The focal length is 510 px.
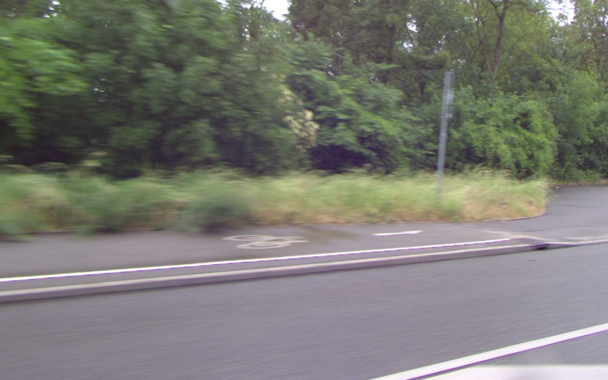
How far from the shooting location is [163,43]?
12016 millimetres

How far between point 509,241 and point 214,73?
25.1ft

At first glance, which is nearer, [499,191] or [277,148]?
[277,148]

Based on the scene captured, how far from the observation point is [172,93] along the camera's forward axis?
1184 cm

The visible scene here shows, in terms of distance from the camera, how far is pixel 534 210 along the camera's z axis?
1481 cm

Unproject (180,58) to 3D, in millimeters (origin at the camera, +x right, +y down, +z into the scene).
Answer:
(-2890, -2979, 12042)

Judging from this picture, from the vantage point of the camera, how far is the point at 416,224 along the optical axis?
10.7 m

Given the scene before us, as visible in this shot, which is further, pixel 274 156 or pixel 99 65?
pixel 274 156

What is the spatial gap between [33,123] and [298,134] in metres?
7.43

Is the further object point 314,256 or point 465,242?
point 465,242

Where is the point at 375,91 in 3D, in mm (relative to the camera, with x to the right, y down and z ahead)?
(2587, -3442, 18193)

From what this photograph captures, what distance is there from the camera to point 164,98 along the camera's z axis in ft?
38.9

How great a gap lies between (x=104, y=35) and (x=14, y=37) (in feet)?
6.19

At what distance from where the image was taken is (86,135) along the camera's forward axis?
12.5 m

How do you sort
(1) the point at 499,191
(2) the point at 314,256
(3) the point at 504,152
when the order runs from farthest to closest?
(3) the point at 504,152
(1) the point at 499,191
(2) the point at 314,256

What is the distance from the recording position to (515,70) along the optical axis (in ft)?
115

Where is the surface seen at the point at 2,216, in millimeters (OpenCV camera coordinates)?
(-4221, 346, 7415)

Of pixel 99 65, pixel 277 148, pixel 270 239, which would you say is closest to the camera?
pixel 270 239

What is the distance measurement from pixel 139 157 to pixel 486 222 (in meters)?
8.43

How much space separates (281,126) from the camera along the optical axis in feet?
46.4

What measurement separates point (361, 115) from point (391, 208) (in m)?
6.42

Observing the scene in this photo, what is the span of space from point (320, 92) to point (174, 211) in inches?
390

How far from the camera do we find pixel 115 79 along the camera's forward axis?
482 inches
